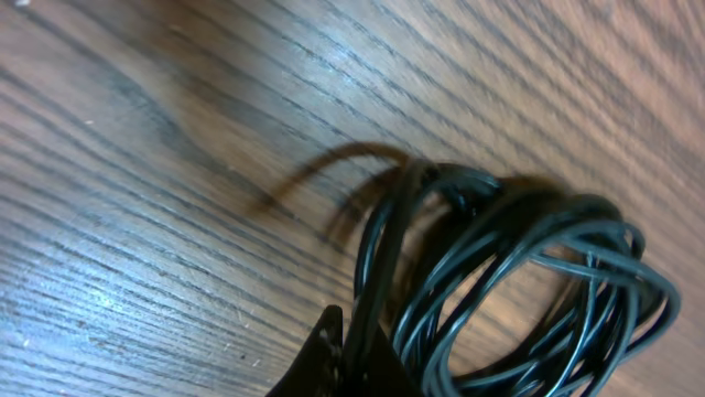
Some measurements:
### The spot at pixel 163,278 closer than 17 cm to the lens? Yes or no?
yes

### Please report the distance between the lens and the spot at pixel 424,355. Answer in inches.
5.0 in

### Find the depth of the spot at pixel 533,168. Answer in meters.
0.136 m

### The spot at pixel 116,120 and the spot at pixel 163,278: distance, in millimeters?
47 mm

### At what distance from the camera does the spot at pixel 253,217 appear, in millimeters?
109 mm

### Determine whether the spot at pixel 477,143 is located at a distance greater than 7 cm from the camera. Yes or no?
yes

